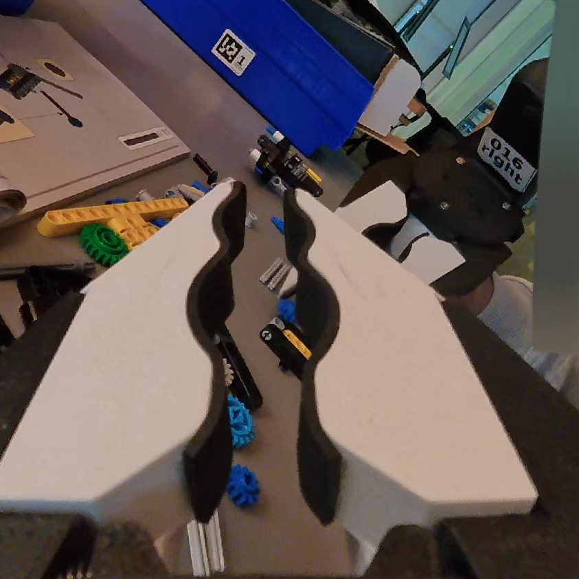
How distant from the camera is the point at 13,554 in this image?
0.061 metres

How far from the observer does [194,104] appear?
1.504 ft

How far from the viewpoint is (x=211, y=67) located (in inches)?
22.64

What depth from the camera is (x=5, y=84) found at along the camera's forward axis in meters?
0.263

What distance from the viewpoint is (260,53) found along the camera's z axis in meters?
0.555

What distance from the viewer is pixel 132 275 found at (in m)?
0.099

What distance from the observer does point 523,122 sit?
0.293m

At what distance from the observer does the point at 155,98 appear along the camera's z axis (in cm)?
40.1
